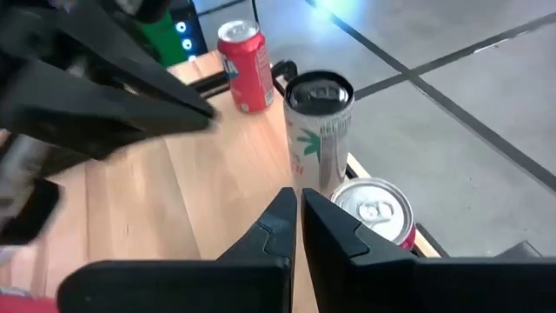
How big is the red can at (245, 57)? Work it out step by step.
Real span ~ 12.5 cm
Endpoints: (234, 21), (262, 109)
Span in the image = sqrt((262 - 234)**2 + (109 - 21)**2) = 92 px
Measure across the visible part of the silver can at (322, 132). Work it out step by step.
Real span ~ 4.8 cm
Endpoints: (287, 129), (346, 135)
Span in the image = sqrt((346 - 287)**2 + (135 - 129)**2) = 59 px
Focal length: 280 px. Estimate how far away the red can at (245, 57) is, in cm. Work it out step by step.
Distance = focal length * real span / span in the image = 280 * 12.5 / 92 = 38.0 cm
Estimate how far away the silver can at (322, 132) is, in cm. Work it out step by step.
Distance = focal length * real span / span in the image = 280 * 4.8 / 59 = 22.8 cm
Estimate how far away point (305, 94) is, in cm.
22.2
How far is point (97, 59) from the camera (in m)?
0.129
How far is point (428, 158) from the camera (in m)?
1.354
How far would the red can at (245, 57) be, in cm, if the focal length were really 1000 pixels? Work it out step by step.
Distance = focal length * real span / span in the image = 1000 * 12.5 / 92 = 135.9 cm
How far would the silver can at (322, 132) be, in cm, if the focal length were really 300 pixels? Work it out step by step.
Distance = focal length * real span / span in the image = 300 * 4.8 / 59 = 24.4 cm
